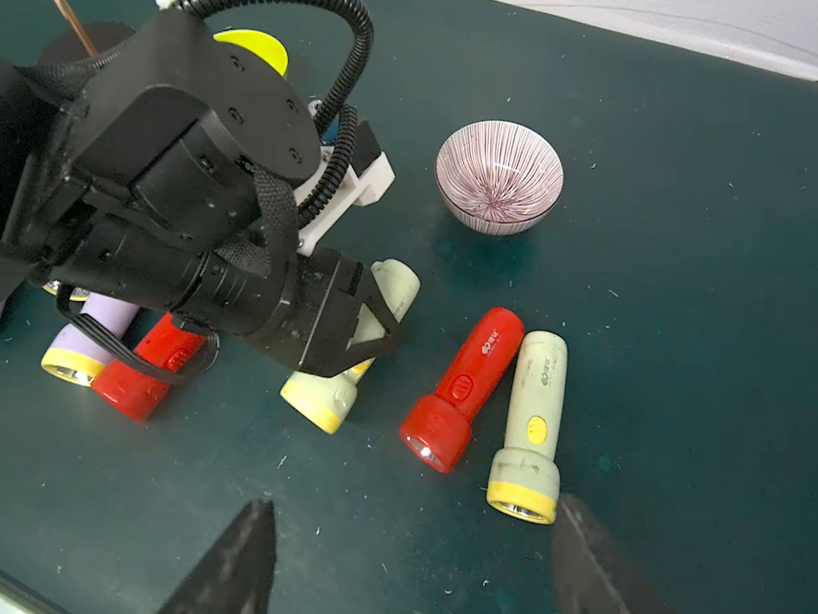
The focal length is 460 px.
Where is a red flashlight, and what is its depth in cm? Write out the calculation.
Location: (438, 424)
Opposite edges: (420, 457), (517, 317)
Size in pixels = √((517 − 420)² + (457 − 317)²) = 170 px
True size ≈ 12.3 cm
Depth = focal length × true size / size in pixels = 460 × 12.3 / 170 = 33.3 cm
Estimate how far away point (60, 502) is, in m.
0.331
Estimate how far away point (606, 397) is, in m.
0.369
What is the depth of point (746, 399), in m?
0.369
